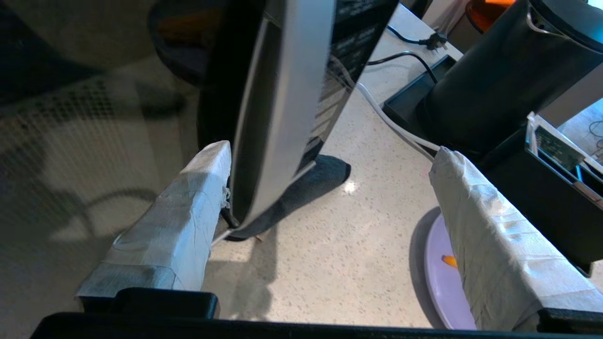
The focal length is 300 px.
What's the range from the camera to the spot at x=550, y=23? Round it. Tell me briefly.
The spot at x=550, y=23 sits 32 centimetres from the camera.

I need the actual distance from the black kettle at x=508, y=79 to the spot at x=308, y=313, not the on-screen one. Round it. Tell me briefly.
The distance from the black kettle at x=508, y=79 to the spot at x=308, y=313 is 35 centimetres.

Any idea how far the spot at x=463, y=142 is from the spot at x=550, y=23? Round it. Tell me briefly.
distance from the spot at x=463, y=142 to the spot at x=550, y=23 is roughly 17 centimetres

